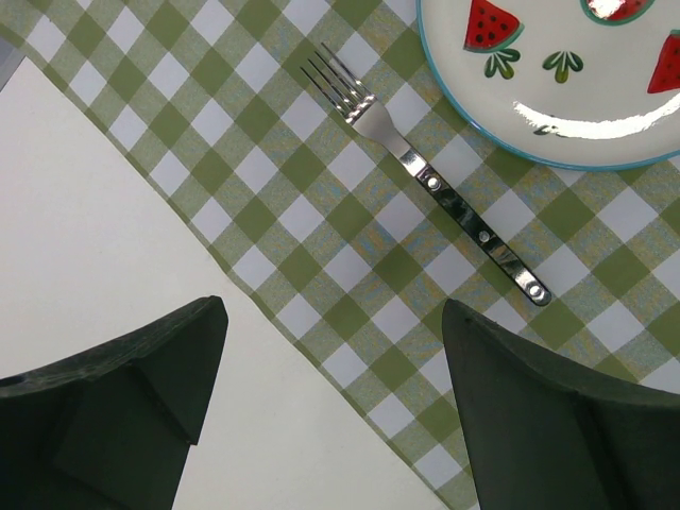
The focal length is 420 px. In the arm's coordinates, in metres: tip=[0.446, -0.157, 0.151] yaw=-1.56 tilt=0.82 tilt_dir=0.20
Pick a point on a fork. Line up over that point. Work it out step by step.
Fork: pixel (343, 89)
Going straight down, the gripper lands at: (380, 265)
Offset right in the picture ~ -0.026 m
Offset up in the picture ~ 0.117 m
Picture right, in the arm's axes = (cos(yaw), sin(yaw)) = (cos(-1.56), sin(-1.56)) = (0.011, -1.000)
Picture up, in the arm's axes = (-sin(yaw), cos(yaw)) = (1.000, 0.011)
Move = offset right * picture right + offset up * picture up = -0.026 * (0.011, -1.000) + 0.117 * (1.000, 0.011) = (0.117, 0.027) m
Target = tip + move = (0.446, -0.157) + (0.117, 0.027) = (0.563, -0.130) m
Distance to move = sqrt(0.117**2 + 0.027**2) = 0.120 m
Lined up already (within 0.02 m)? 0.120 >= 0.02, so no
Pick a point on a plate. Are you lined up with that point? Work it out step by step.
Plate: pixel (570, 82)
Going straight down, the gripper lands at: (380, 265)
Offset right in the picture ~ 0.111 m
Offset up in the picture ~ 0.113 m
Picture right, in the arm's axes = (cos(yaw), sin(yaw)) = (cos(-1.56), sin(-1.56)) = (0.011, -1.000)
Picture up, in the arm's axes = (-sin(yaw), cos(yaw)) = (1.000, 0.011)
Move = offset right * picture right + offset up * picture up = 0.111 * (0.011, -1.000) + 0.113 * (1.000, 0.011) = (0.114, -0.110) m
Target = tip + move = (0.446, -0.157) + (0.114, -0.110) = (0.560, -0.267) m
Distance to move = sqrt(0.114**2 + (-0.110)**2) = 0.158 m
Lined up (within 0.02 m)? 0.158 >= 0.02, so no
